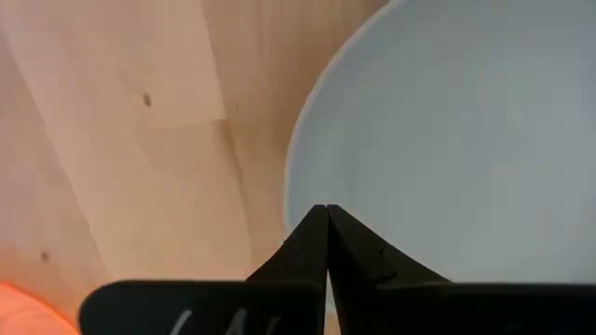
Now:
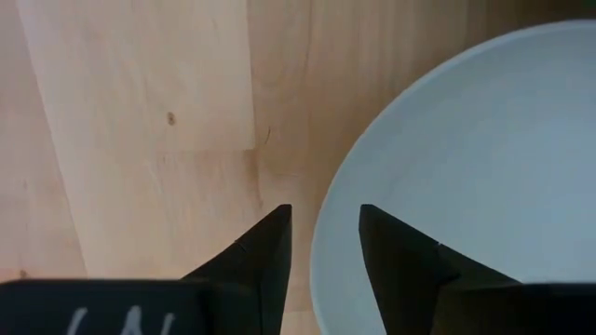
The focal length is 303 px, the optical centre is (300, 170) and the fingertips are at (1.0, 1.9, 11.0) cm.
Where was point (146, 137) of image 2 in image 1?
[128, 118]
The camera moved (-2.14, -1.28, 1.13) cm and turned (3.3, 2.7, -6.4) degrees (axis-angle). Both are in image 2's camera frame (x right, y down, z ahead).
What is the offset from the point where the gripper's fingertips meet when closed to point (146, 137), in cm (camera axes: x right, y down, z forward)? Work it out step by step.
Same point in image 1: (128, 118)
Lens distortion: small
Without the rotation = (128, 118) rotated by (-3.3, -2.7, 6.4) degrees = (117, 115)
Shift in x = 117 - 146 = -29 px
Pixels from centre = 117 - 300 = -183 px
Depth = (focal length * move right - pixels from centre * move ahead) / shift = (303 * (-2.14) - (-183) * 1.13) / (-29) = (-648.42 - (-206.79)) / (-29) = -441.63 / (-29) = 15.2 cm
Right of the camera = (x - centre x) * depth / focal length = (146 - 300) * 15.2 / 303 = -7.7 cm
Down from the camera = (y - centre y) * depth / focal length = (137 - 170) * 15.2 / 303 = -1.7 cm
Offset = (right, down, depth) - fingertips = (-7.7, -1.7, 15.2) - (1.0, 1.9, 11.0) = (-8.7, -3.6, 4.2) cm
Between the fingers? no
